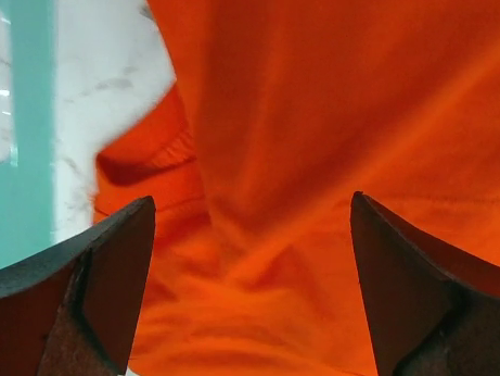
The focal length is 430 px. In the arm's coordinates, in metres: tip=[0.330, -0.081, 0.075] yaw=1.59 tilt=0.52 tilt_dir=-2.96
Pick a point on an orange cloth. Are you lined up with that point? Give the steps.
Orange cloth: at (390, 46)
Where the gripper would land: (261, 159)
Error right in the picture ≈ 0.053 m
Error up in the picture ≈ 0.050 m
Picture right, in the arm's axes = (cos(yaw), sin(yaw)) = (cos(1.59), sin(1.59)) = (-0.019, 1.000)
Picture up, in the arm's axes = (-sin(yaw), cos(yaw)) = (-1.000, -0.019)
Move = error right × picture right + error up × picture up = 0.053 × (-0.019, 1.000) + 0.050 × (-1.000, -0.019) = (-0.051, 0.052) m
Goal = tip + move = (0.330, -0.081) + (-0.051, 0.052) = (0.279, -0.029) m
Distance to move = √((-0.051)² + 0.052²) = 0.073 m
Lined up (within 0.02 m)? 0.073 ≥ 0.02, so no
